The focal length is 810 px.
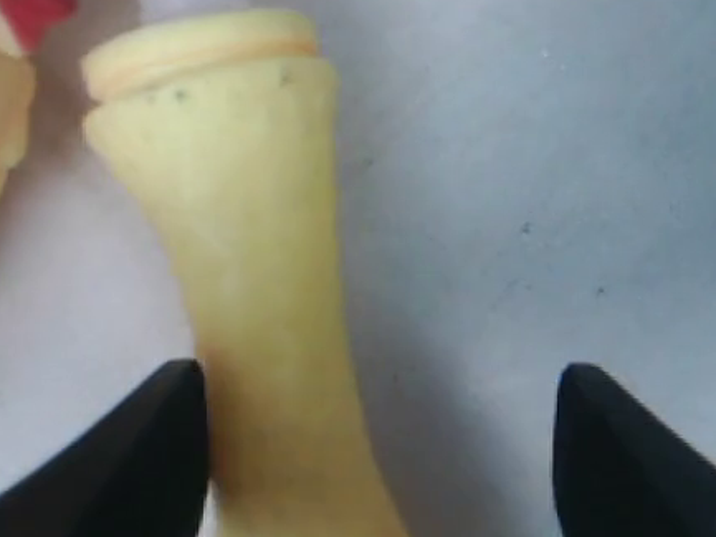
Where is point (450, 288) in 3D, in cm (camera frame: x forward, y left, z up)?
(15.3, -1.7, -0.4)

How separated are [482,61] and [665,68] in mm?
36

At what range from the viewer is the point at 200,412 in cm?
11.5

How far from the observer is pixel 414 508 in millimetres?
152

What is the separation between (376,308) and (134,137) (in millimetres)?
56

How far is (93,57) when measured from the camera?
4.67 inches

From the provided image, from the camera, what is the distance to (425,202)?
15.3 centimetres

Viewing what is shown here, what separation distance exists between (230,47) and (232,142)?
0.045 feet

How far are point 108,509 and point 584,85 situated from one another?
116mm

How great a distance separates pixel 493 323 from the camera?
6.04 inches

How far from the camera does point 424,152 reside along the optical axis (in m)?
0.153

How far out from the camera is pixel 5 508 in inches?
3.15

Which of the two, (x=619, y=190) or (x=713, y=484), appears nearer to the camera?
(x=713, y=484)

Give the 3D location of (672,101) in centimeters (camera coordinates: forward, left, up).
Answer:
(15.6, -6.1, 3.3)

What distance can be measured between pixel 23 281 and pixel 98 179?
0.073 feet

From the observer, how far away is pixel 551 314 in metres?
0.154

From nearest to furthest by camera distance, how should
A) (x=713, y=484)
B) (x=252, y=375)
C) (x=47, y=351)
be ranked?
1. (x=713, y=484)
2. (x=252, y=375)
3. (x=47, y=351)

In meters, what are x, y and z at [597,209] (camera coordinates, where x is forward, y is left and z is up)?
(0.155, -0.046, 0.011)

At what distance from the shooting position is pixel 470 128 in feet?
0.505

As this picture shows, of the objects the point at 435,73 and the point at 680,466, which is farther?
the point at 435,73

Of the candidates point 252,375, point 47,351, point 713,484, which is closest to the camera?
point 713,484

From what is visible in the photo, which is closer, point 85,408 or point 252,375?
point 252,375

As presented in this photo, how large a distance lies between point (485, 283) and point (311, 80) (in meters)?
0.055
